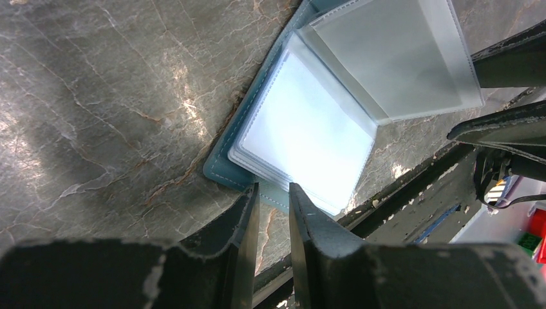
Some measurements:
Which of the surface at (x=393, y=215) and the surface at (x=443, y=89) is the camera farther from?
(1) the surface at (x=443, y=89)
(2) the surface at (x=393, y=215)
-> 2
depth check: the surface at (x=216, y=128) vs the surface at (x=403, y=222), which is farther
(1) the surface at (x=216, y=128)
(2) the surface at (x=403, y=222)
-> 2
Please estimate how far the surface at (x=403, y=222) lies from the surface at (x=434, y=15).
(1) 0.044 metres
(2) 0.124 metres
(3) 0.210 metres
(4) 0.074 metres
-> 3
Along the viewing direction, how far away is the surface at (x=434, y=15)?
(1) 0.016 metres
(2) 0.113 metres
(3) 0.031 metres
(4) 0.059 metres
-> 2
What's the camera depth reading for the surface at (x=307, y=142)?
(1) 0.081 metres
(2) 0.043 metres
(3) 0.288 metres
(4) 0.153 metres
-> 4
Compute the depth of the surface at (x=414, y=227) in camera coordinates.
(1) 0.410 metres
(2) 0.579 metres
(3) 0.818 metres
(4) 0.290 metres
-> 4
